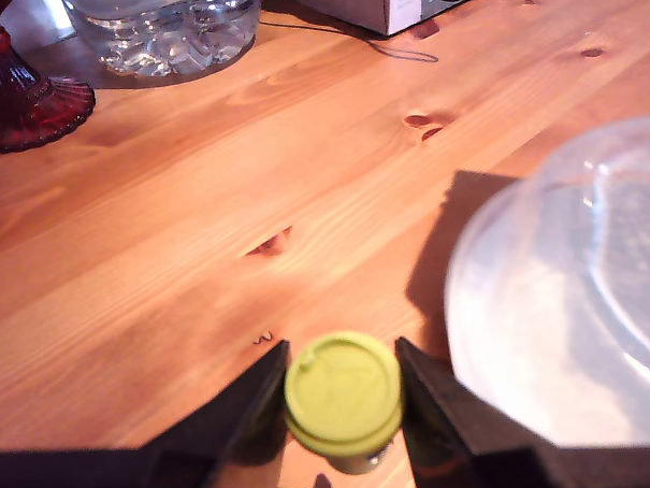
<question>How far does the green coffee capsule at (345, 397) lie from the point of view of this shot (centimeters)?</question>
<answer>10.7 centimeters.</answer>
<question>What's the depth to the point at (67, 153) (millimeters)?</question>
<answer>328 millimeters.</answer>
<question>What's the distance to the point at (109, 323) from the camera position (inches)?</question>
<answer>9.2 inches.</answer>
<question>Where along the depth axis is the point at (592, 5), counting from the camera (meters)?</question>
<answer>0.439 meters.</answer>
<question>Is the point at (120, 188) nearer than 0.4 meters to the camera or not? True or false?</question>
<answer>True.</answer>
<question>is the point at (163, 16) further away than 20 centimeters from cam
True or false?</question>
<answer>True.</answer>
